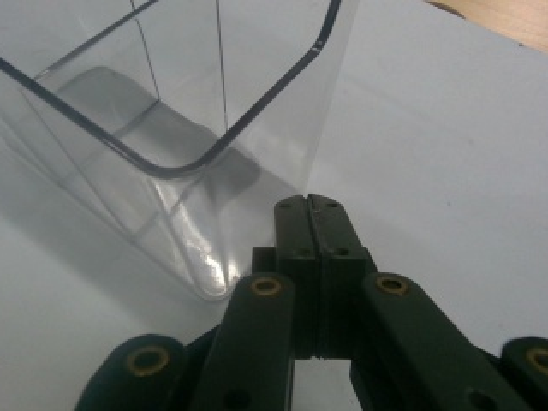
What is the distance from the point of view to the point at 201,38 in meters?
0.201

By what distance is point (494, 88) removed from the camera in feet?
0.644

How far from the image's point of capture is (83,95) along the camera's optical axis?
17.7 centimetres

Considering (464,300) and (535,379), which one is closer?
(535,379)

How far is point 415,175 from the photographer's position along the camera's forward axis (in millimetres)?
167

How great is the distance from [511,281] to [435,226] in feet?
0.113

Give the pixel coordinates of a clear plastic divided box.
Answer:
(165, 168)

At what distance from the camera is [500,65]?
0.205 metres

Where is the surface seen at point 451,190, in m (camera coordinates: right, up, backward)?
(0.078, 0.006, -0.164)

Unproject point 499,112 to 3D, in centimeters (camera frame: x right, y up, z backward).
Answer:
(11.4, 4.7, -18.8)

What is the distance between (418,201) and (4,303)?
0.165 metres

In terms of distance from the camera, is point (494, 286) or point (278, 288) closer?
point (278, 288)

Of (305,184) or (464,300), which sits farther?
(305,184)

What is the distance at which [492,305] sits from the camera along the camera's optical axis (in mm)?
141

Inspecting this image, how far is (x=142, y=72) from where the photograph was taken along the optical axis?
0.186 metres

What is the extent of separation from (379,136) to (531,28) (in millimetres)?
169

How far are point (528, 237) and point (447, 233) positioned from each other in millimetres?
35

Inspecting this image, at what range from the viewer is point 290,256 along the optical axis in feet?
0.258
